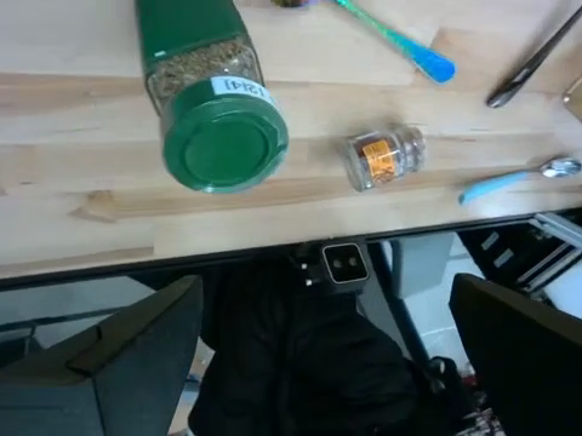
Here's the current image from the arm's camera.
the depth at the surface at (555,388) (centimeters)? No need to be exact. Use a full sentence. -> From the viewpoint of this photo, the surface at (555,388) is 7 cm away.
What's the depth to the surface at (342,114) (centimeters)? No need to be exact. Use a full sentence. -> The scene depth at the surface at (342,114) is 29 cm.
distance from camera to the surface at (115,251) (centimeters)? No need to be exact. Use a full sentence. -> Seen from the camera, the surface at (115,251) lies at a depth of 34 cm.
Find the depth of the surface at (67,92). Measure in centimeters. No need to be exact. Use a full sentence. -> Looking through the camera, the surface at (67,92) is about 21 cm away.
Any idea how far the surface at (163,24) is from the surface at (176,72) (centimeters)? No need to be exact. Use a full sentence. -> Between the surface at (163,24) and the surface at (176,72), the distance is 3 cm.
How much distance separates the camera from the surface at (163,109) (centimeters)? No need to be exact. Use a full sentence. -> The surface at (163,109) is at a depth of 13 cm.
